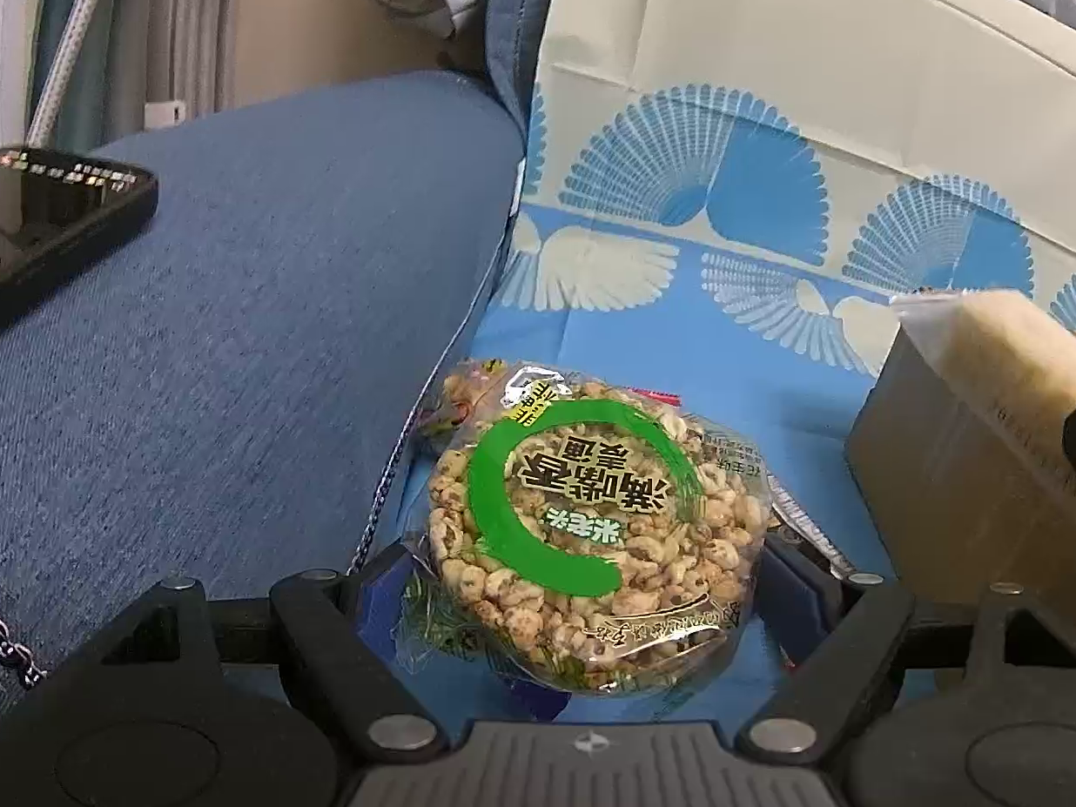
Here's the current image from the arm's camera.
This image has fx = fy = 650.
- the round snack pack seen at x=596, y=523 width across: 7cm.
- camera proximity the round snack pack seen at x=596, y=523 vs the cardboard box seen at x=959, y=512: The round snack pack.
